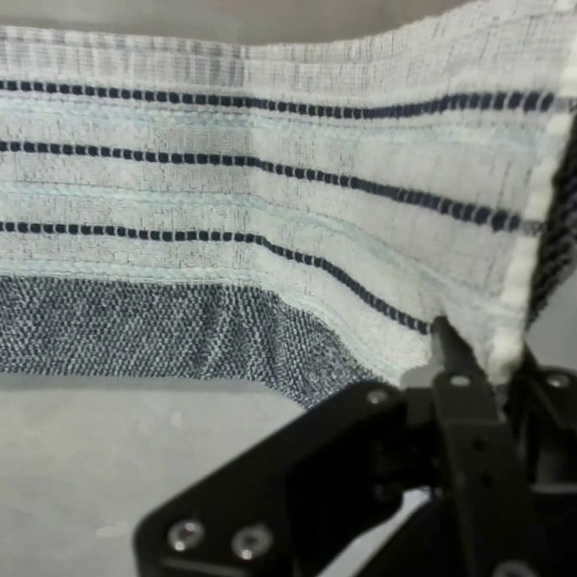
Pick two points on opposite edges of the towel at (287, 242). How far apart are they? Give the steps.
Physical size ≈ 17.8 cm
Opposite edges: (281, 45), (292, 398)
Size in the image = √((292 - 281)² + (398 - 45)²) = 353 px
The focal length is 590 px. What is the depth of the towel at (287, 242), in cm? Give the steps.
Distance from the camera = focal length × physical size / size in the image = 590 × 17.8 / 353 = 29.8 cm
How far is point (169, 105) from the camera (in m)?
0.28
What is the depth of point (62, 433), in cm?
34.8
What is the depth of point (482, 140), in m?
0.15
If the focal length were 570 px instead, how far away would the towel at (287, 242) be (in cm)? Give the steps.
Distance from the camera = focal length × physical size / size in the image = 570 × 17.8 / 353 = 28.7 cm
